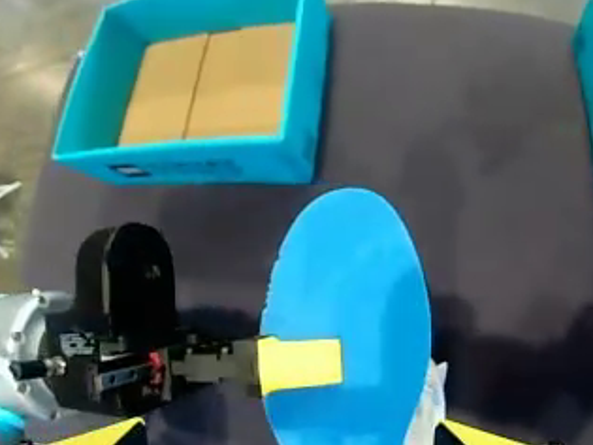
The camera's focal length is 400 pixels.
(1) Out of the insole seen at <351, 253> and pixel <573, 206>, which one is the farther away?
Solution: pixel <573, 206>
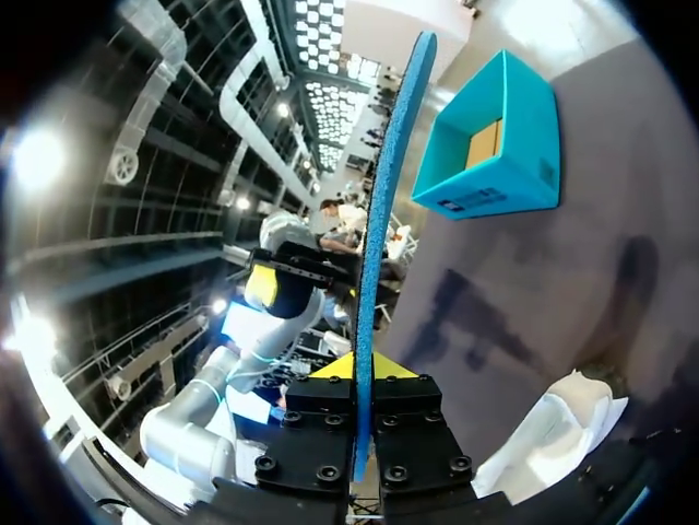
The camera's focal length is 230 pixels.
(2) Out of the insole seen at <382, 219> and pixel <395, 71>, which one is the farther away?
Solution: pixel <395, 71>
